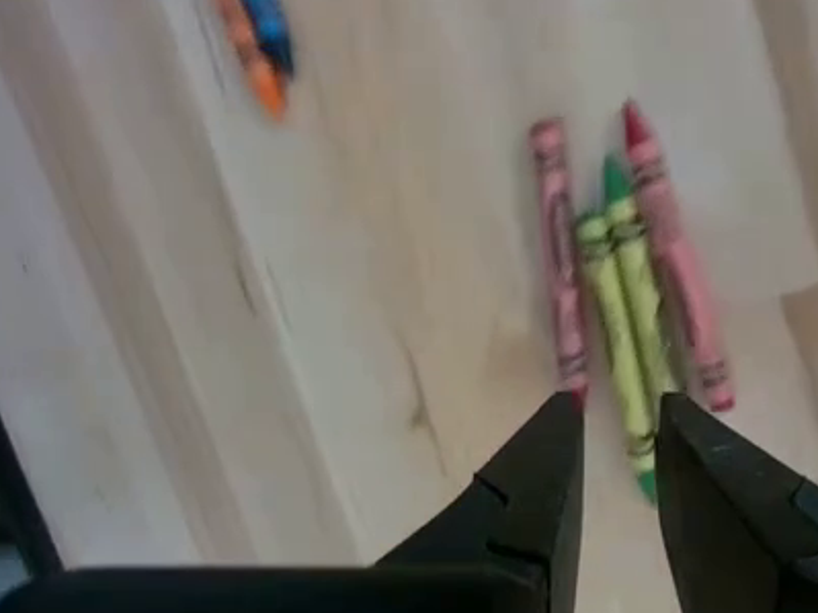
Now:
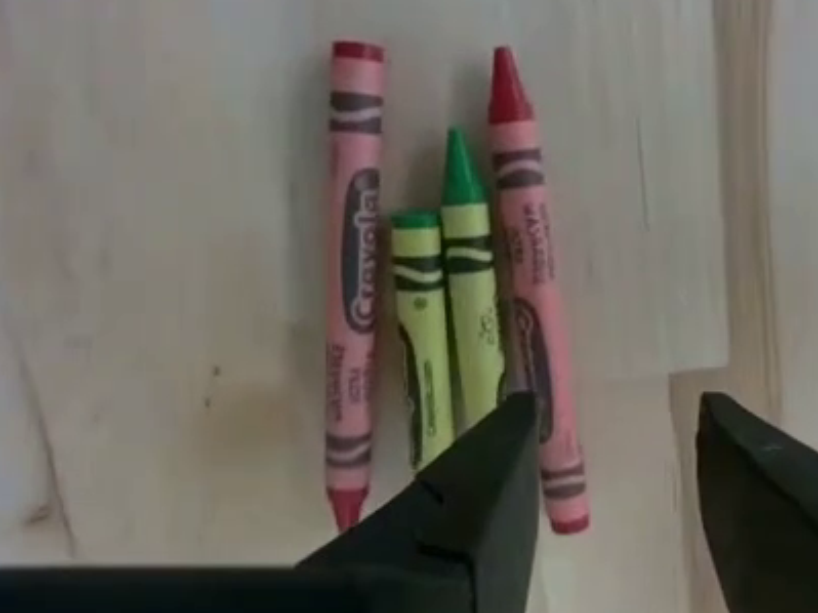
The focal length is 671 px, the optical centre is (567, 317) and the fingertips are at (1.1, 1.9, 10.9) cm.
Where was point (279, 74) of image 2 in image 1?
[506, 149]
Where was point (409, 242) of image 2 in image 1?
[588, 230]
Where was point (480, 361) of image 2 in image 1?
[642, 297]
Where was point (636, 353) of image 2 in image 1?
[751, 281]
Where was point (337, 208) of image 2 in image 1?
[545, 218]
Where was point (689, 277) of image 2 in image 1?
[782, 223]
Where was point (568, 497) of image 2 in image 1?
[716, 385]
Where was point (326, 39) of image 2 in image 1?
[527, 124]
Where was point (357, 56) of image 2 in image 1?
[543, 129]
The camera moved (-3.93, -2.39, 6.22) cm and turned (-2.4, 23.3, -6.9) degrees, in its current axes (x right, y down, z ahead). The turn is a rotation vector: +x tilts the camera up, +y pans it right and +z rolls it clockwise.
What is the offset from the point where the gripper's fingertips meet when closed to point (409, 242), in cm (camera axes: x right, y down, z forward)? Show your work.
In image 1: (588, 230)
Lens distortion: small
Without the rotation = (588, 230) rotated by (2.4, -23.3, 6.9) degrees = (316, 180)
Shift in x = 316 − 409 = -93 px
Pixels from centre = 316 − 567 = -251 px
Depth = (focal length × move right − pixels from centre × move ahead) / shift = (671 × (-3.93) − (-251) × 6.22) / (-93) = (-2637.03 − (-1561.22)) / (-93) = -1075.81 / (-93) = 11.6 cm
Right of the camera = (x − centre x) × depth / focal length = (409 − 567) × 11.6 / 671 = -2.7 cm
Down from the camera = (y − centre y) × depth / focal length = (242 − 317) × 11.6 / 671 = -1.3 cm
Offset = (right, down, depth) − fingertips = (-2.7, -1.3, 11.6) − (1.1, 1.9, 10.9) = (-3.8, -3.2, 0.7) cm
If I closed now, would that point be between the fingertips? no
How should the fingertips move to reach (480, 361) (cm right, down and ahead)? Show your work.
In image 1: (642, 297)
Lens distortion: small
Without the rotation = (642, 297) rotated by (2.4, -23.3, 6.9) degrees = (367, 260)
Shift in x = 367 − 480 = -113 px
Pixels from centre = 367 − 567 = -200 px
Depth = (focal length × move right − pixels from centre × move ahead) / shift = (671 × (-3.93) − (-200) × 6.22) / (-113) = (-2637.03 − (-1244)) / (-113) = -1393.03 / (-113) = 12.3 cm
Right of the camera = (x − centre x) × depth / focal length = (480 − 567) × 12.3 / 671 = -1.6 cm
Down from the camera = (y − centre y) × depth / focal length = (361 − 317) × 12.3 / 671 = 0.8 cm
Offset = (right, down, depth) − fingertips = (-1.6, 0.8, 12.3) − (1.1, 1.9, 10.9) = (-2.7, -1.1, 1.4) cm
If I closed now, would that point be between the fingertips? no
